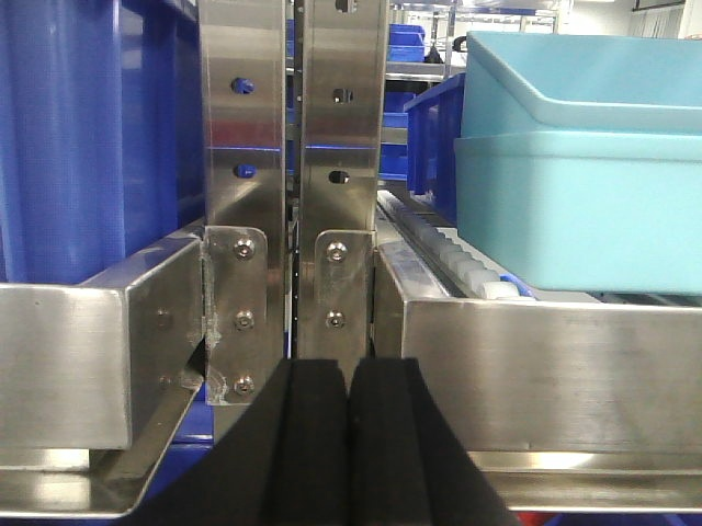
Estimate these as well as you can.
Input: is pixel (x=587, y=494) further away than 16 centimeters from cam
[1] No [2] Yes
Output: 2
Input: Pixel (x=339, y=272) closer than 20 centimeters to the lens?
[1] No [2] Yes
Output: 1
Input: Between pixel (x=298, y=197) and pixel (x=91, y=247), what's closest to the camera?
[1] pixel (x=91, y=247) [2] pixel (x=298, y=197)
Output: 1
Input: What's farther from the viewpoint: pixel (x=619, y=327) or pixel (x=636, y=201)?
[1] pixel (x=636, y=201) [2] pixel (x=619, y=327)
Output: 1
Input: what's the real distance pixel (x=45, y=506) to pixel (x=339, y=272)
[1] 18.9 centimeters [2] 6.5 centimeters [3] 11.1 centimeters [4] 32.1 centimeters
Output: 1
